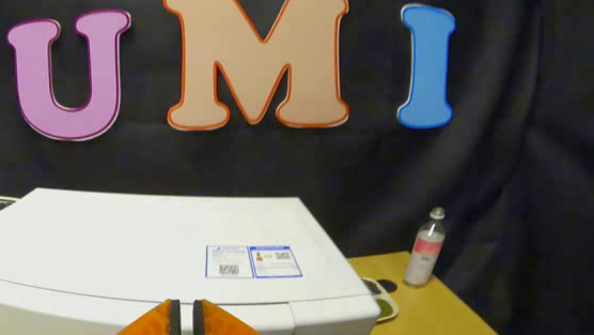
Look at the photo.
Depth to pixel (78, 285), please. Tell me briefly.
The z-distance from the camera to pixel (78, 285) is 8.2 in.
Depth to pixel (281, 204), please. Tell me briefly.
The z-distance from the camera to pixel (281, 204) is 17.4 in.
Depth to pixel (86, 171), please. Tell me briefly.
The z-distance from the camera to pixel (86, 171) is 23.1 in.
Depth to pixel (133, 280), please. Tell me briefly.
The z-distance from the camera to pixel (133, 280) is 9.1 in.
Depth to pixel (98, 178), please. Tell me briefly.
The z-distance from the camera to pixel (98, 178) is 23.5 in.
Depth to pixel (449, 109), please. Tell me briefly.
The z-distance from the camera to pixel (449, 109) is 28.3 in.
